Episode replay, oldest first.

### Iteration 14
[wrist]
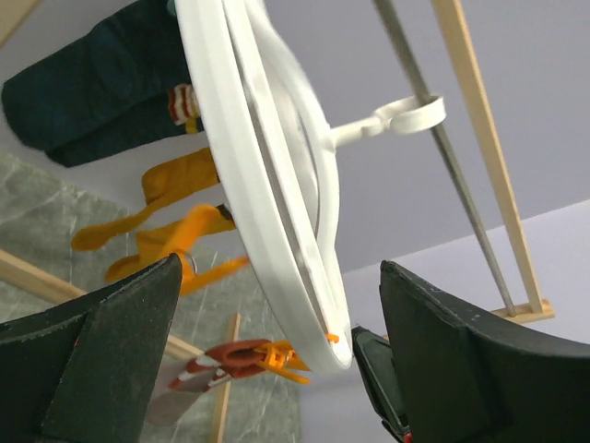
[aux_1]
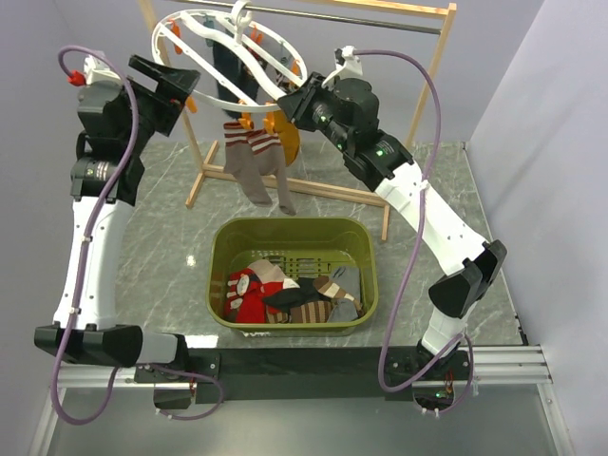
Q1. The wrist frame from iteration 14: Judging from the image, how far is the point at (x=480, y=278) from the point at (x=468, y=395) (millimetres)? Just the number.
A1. 892

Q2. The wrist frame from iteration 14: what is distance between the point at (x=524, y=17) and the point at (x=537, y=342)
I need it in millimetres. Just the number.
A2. 554


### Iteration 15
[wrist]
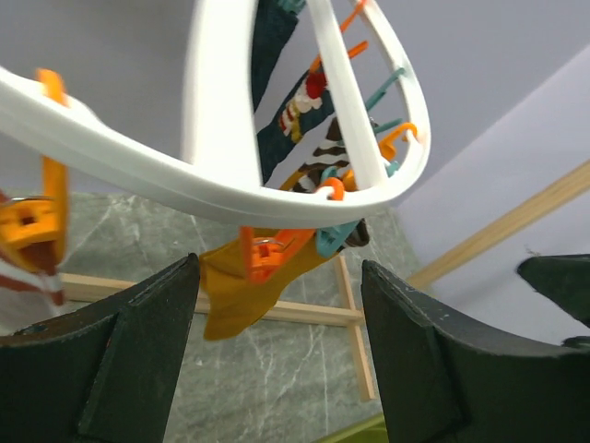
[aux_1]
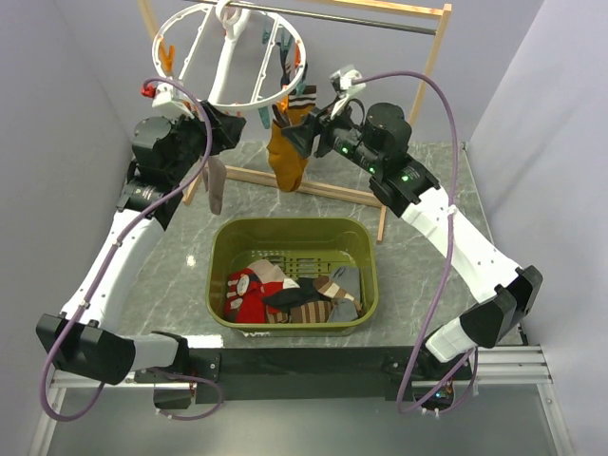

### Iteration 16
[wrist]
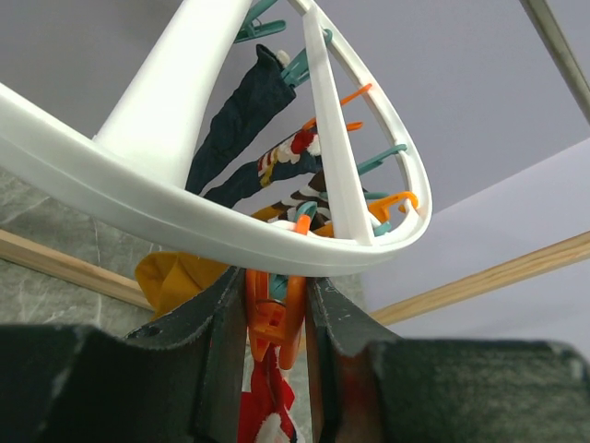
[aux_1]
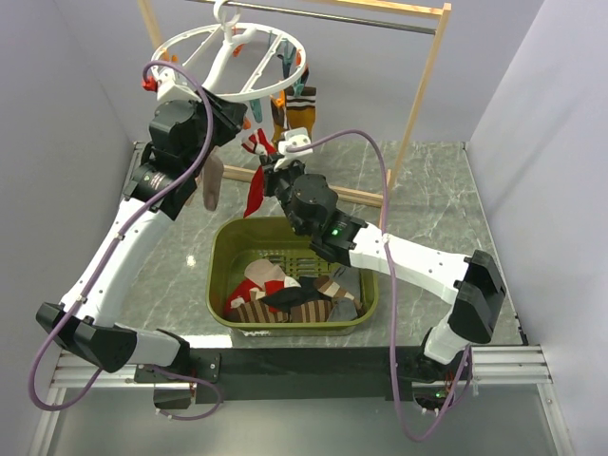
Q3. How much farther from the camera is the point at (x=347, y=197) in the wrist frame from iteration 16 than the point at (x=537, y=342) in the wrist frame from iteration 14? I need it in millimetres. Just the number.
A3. 77

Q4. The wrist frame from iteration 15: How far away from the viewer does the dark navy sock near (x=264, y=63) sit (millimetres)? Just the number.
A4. 341

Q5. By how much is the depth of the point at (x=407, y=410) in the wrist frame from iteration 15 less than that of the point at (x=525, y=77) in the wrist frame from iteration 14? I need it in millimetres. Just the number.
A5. 448

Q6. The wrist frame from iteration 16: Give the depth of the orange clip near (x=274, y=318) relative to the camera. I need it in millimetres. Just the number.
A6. 127

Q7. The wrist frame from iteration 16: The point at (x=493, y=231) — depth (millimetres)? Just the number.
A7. 778

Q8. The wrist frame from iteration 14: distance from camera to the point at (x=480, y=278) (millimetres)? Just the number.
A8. 860

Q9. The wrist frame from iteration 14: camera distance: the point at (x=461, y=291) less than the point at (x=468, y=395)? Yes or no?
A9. no

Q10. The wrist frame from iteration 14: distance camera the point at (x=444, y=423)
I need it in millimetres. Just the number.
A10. 86

